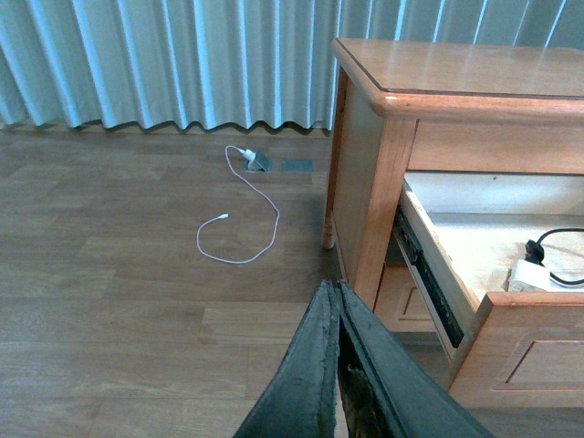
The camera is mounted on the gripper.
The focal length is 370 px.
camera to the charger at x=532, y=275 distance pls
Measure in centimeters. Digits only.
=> 42.0
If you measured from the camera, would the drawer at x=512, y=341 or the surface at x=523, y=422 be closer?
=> drawer at x=512, y=341
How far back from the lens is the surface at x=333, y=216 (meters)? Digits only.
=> 0.882
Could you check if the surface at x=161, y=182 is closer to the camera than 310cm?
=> Yes
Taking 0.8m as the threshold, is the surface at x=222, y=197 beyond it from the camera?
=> Yes
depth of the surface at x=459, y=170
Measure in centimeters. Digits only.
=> 44.3
